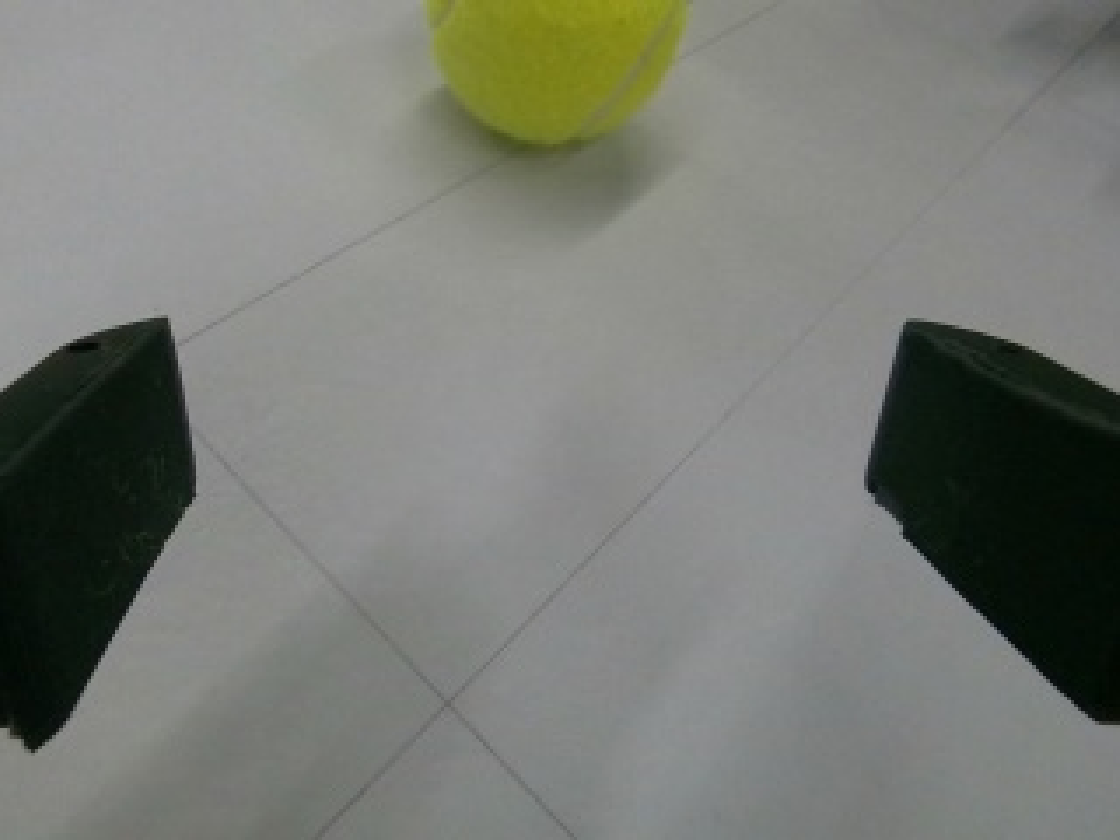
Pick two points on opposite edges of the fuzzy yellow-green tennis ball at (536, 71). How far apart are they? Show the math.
True size ≈ 5.6 cm
Edge pixels: (442, 71), (666, 71)
Size in the image = 666 − 442 = 224 px
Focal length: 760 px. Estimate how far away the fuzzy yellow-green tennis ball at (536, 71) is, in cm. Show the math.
Distance = focal length × true size / size in the image = 760 × 5.6 / 224 = 19.0 cm
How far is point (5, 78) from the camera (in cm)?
20.2
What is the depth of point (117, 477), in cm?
7.9
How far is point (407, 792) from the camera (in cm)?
11.9
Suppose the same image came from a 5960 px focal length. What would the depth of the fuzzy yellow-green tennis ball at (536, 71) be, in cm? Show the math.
Distance = focal length × true size / size in the image = 5960 × 5.6 / 224 = 149.0 cm
